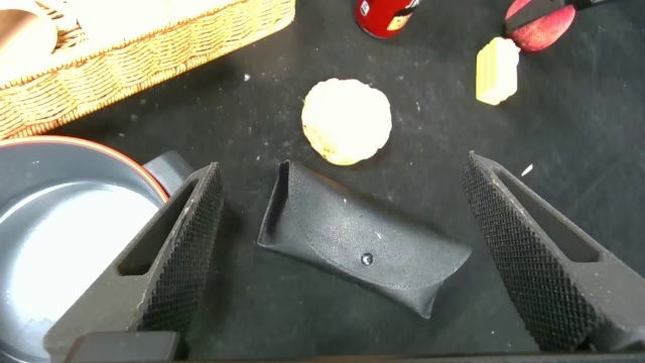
As the crow flies, the black case at (364, 247) to the point at (567, 281) is 18.3 centimeters.
As the crow flies, the point at (499, 74) to the point at (523, 65) is 9.3 centimeters.
As the crow flies, the point at (227, 88) to the point at (156, 300) is 24.9 centimeters.
As the crow flies, the point at (541, 73) to the point at (178, 205) is 47.7 centimeters.
From where the picture was taken, the black case at (364, 247) is about 25.1 centimeters away.
